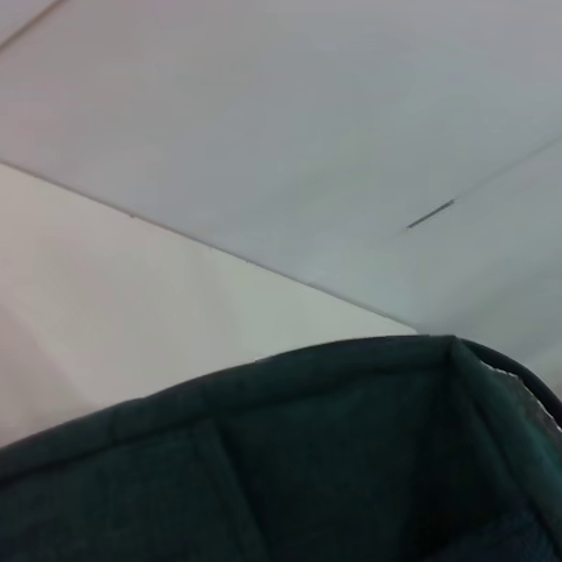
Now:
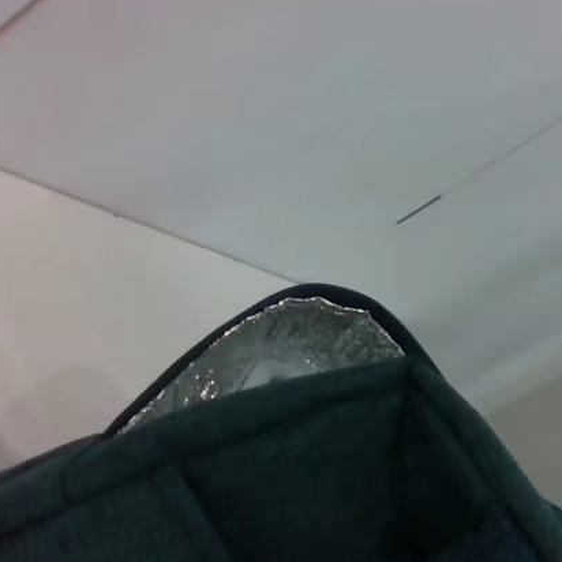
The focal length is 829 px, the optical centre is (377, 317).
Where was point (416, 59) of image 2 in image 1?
[431, 67]
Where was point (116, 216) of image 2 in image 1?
[131, 216]
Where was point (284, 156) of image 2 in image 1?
[297, 160]
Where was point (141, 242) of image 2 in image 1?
[154, 242]
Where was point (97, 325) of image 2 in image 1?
[110, 324]
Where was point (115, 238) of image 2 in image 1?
[129, 238]
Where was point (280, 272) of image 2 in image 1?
[290, 274]
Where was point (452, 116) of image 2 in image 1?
[464, 124]
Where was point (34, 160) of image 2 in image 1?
[52, 160]
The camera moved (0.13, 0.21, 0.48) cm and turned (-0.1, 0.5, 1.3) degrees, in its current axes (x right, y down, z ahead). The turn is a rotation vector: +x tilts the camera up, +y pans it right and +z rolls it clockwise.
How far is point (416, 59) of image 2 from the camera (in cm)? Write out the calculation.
Match in image 1: (431, 67)
Lens distortion: small
With the camera's turn undone = (431, 67) rotated by (0.1, -0.5, -1.3) degrees = (418, 64)
Parallax in y = 64 - 59 = 5 px, too small to triangulate
Depth by eye ≈ 47.4 cm
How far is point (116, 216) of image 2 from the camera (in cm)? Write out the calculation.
Match in image 1: (131, 216)
Lens distortion: small
With the camera's turn undone = (131, 216) rotated by (0.1, -0.5, -1.3) degrees = (121, 220)
Parallax in x = 121 - 116 = 5 px, too small to triangulate
Depth by eye ≈ 50.4 cm
